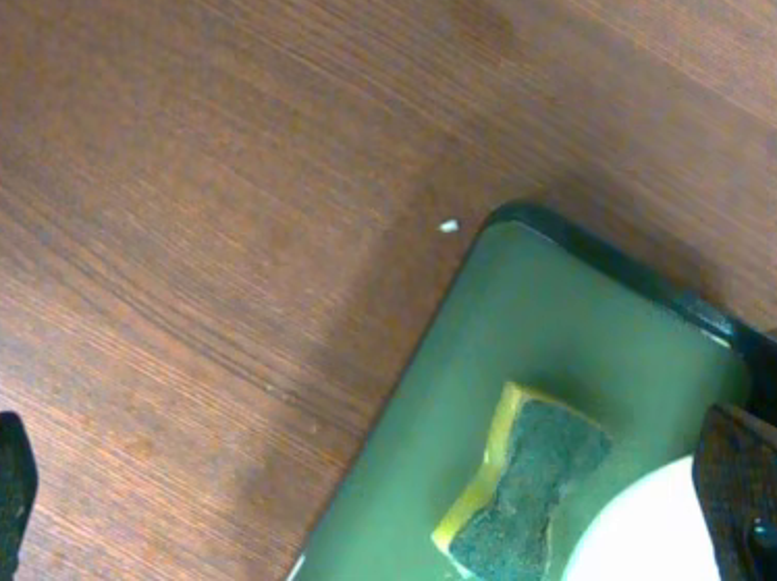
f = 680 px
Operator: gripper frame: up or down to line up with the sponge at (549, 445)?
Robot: down
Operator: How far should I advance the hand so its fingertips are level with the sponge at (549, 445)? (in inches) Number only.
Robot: 7.4
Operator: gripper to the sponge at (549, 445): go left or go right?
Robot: right
